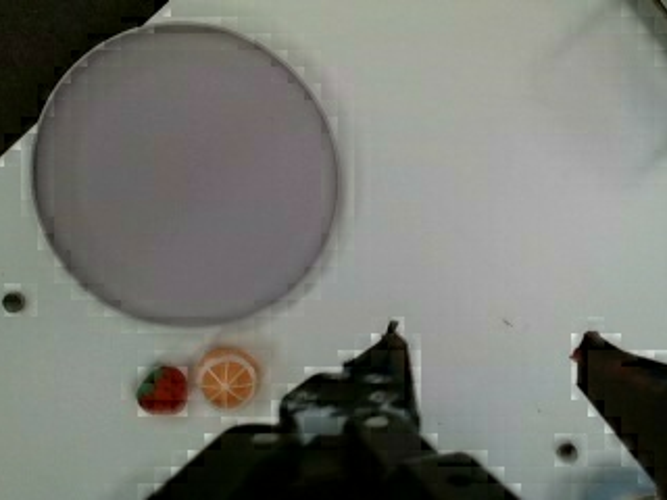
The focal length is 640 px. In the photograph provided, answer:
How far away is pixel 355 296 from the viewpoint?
1.750 ft

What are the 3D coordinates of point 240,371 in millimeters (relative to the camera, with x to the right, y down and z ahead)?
(-75, 99, 526)

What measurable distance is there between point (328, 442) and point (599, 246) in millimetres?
466

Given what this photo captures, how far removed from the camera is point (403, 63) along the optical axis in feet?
1.747

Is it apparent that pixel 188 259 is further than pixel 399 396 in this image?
Yes

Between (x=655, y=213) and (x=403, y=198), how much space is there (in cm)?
20.8

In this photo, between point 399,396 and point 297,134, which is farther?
point 297,134

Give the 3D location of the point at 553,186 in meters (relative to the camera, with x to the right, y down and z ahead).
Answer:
(0.182, -0.053, 0.521)

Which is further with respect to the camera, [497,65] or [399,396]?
[497,65]

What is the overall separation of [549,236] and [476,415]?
160 millimetres

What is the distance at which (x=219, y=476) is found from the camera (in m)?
0.094

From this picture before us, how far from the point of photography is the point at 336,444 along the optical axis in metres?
0.107

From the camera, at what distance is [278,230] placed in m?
0.531

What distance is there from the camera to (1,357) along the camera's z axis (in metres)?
0.551

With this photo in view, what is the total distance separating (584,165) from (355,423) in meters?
0.470

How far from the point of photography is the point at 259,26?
53.6 centimetres

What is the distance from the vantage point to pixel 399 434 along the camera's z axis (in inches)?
4.19

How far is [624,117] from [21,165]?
50.0cm

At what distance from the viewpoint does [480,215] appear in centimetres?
52.6

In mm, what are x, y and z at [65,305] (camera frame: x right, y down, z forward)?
(-221, 46, 547)

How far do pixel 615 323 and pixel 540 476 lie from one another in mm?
139
